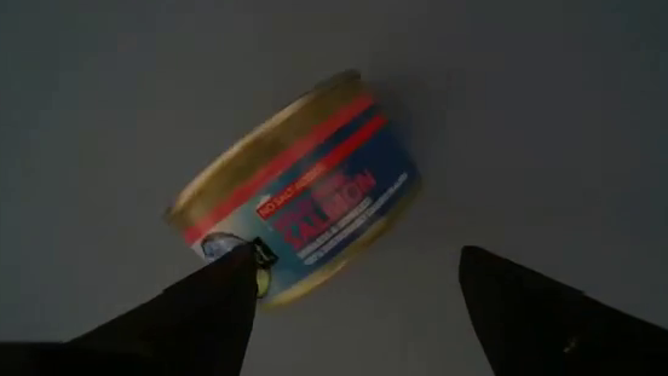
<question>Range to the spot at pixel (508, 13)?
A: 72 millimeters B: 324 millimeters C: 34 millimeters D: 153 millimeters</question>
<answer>D</answer>
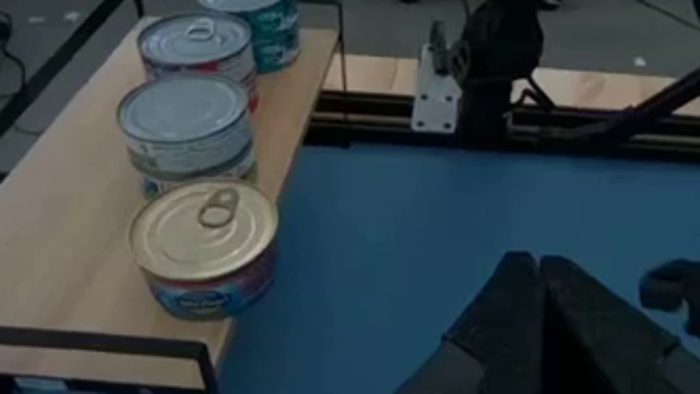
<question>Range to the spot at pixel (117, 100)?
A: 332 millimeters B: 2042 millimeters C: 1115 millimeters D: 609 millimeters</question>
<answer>D</answer>
